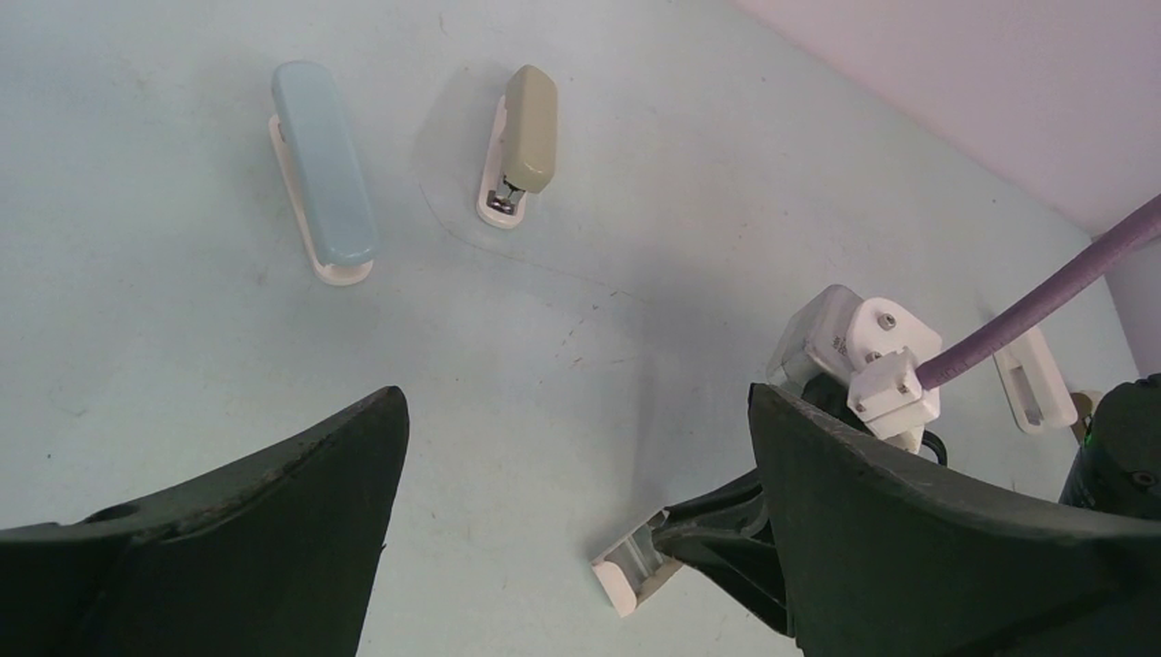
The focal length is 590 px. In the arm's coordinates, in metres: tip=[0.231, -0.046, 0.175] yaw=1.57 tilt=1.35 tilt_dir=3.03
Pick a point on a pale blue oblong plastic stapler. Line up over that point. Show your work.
Pale blue oblong plastic stapler: at (308, 123)
Spot straight below the gripper: (425, 503)
Error right in the picture ≈ -0.086 m
Error up in the picture ≈ 0.164 m
Picture right, in the arm's axes = (cos(yaw), sin(yaw)) = (cos(1.57), sin(1.57)) = (0.001, 1.000)
Picture up, in the arm's axes = (-sin(yaw), cos(yaw)) = (-1.000, 0.001)
Move = error right × picture right + error up × picture up = -0.086 × (0.001, 1.000) + 0.164 × (-1.000, 0.001) = (-0.164, -0.086) m
New position = tip + move = (0.231, -0.046) + (-0.164, -0.086) = (0.067, -0.132) m
Length of the move = √((-0.164)² + (-0.086)²) = 0.185 m
Lined up before the move (within 0.02 m)? 0.185 ≥ 0.02, so no
